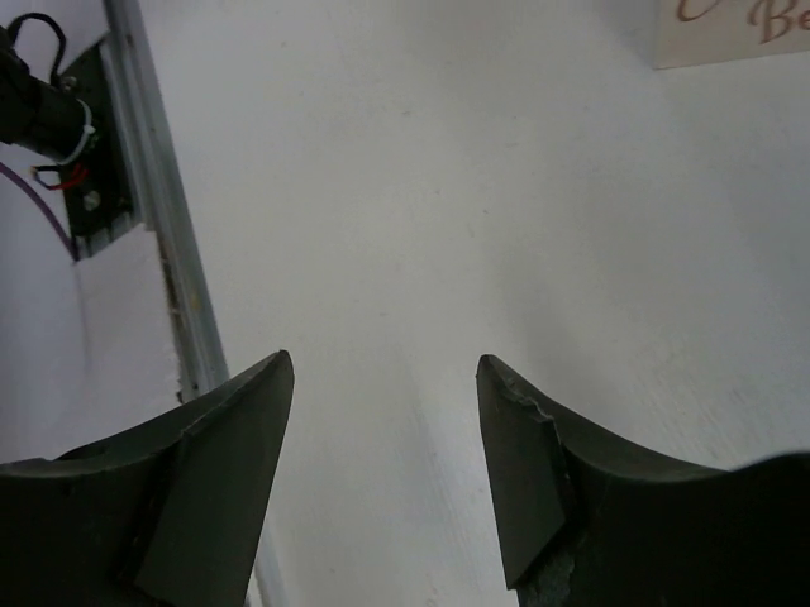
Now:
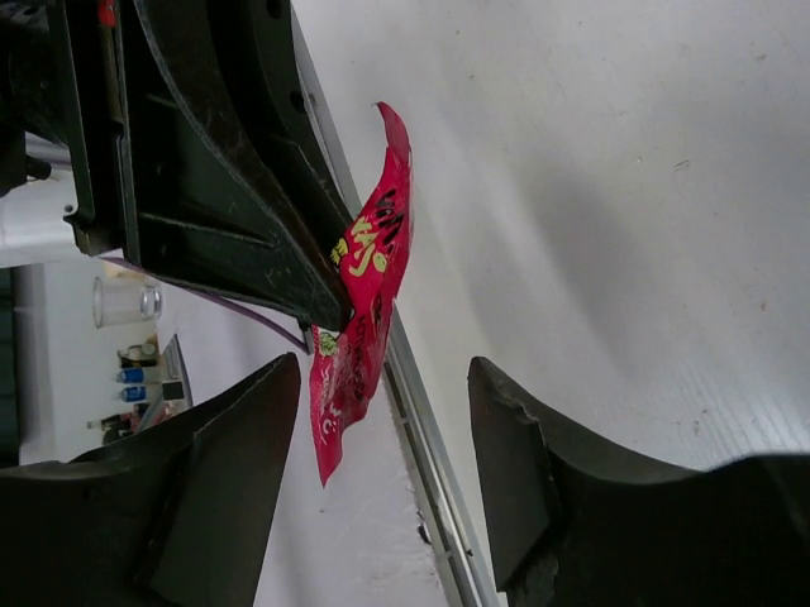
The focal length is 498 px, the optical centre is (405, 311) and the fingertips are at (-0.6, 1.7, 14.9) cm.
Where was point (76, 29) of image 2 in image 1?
out of view
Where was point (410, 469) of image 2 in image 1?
[176, 344]
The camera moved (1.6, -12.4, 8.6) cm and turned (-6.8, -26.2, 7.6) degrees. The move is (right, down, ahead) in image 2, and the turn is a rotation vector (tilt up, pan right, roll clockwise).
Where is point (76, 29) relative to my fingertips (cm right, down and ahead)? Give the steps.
Same point in image 1: out of view, so can't triangulate
Depth by eye ~ 14.6 cm
Right of the camera ~ -9.8 cm
Down from the camera ~ -8.4 cm
Offset = (right, down, depth) - fingertips = (-9.8, -8.4, 14.6) - (-0.6, 1.7, 14.9) = (-9.2, -10.1, -0.3) cm
Between the fingers? no
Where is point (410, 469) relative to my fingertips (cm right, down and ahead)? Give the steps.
Same point in image 1: (176, 344)
Lens distortion: small
Corrected for the turn = (176, 344) rotated by (6.8, 26.2, -7.6) degrees = (420, 296)
Parallax in y = 296 - 469 = -173 px
Pixels from centre = 296 - 311 = -15 px
Depth = (focal length * move down - pixels from centre * move ahead) / parallax = (498 * (-12.4) - (-15) * 8.6) / (-173) = (-6175.2 - (-129)) / (-173) = -6046.2 / (-173) = 34.9 cm
Right of the camera = (x - centre x) * depth / focal length = (410 - 405) * 34.9 / 498 = 0.4 cm
Down from the camera = (y - centre y) * depth / focal length = (469 - 311) * 34.9 / 498 = 11.1 cm
Offset = (right, down, depth) - fingertips = (0.4, 11.1, 34.9) - (-0.6, 1.7, 14.9) = (1.0, 9.4, 20.0) cm
Between the fingers? no
